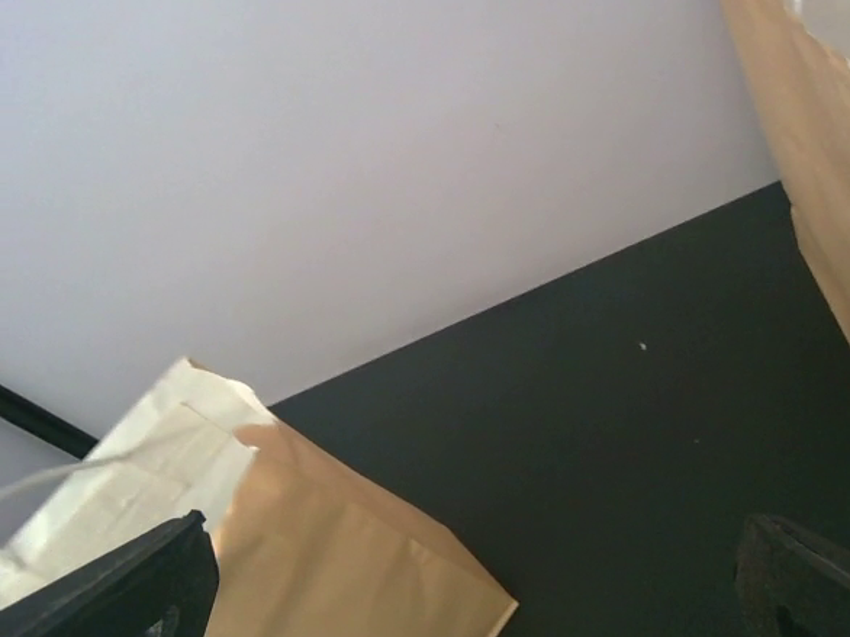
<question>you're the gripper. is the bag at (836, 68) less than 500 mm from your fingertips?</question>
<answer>yes</answer>
